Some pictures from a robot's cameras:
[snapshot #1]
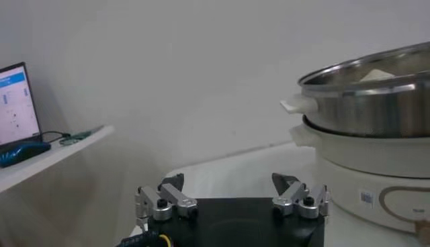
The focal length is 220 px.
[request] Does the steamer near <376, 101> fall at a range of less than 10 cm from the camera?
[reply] No
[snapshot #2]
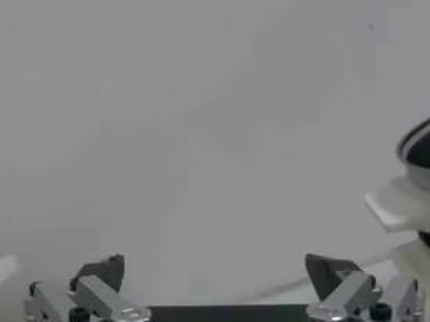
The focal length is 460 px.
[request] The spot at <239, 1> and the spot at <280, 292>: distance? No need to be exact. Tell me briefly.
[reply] A string stretched from the spot at <239, 1> to the spot at <280, 292> would measure 43 cm.
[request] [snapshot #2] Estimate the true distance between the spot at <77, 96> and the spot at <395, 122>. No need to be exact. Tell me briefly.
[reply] The straight-line distance between the spot at <77, 96> and the spot at <395, 122> is 47 cm.
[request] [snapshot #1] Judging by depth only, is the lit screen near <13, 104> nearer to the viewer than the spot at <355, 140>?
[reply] No
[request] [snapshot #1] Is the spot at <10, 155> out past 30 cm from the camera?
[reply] Yes
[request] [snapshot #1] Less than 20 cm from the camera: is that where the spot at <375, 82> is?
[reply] No
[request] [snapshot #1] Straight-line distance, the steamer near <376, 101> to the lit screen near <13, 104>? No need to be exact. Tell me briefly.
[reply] The straight-line distance between the steamer near <376, 101> and the lit screen near <13, 104> is 92 cm.
